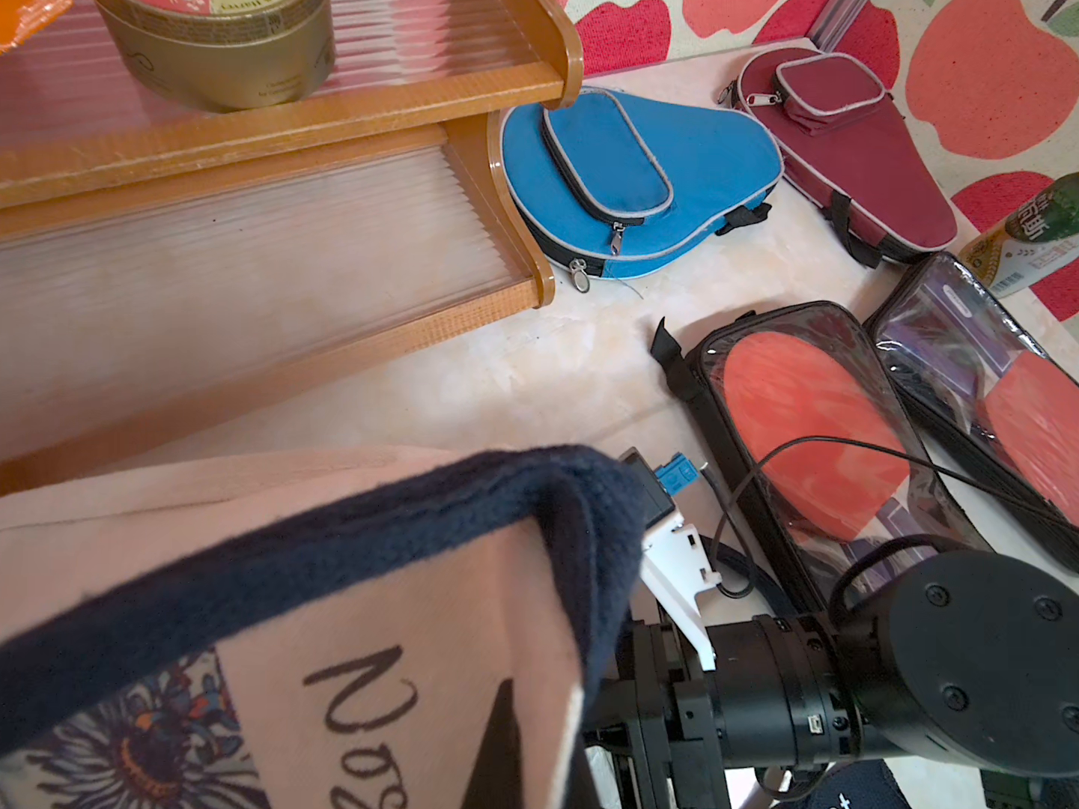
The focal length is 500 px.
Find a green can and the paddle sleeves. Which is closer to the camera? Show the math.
Green can: pixel (1046, 225), depth ~ 44.8 cm
Paddle sleeves: pixel (814, 419), depth ~ 38.3 cm
Depths: 38.3 < 44.8
Closer: paddle sleeves
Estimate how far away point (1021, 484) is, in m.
0.40
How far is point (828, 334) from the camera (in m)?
0.41
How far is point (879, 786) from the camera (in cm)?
31.0
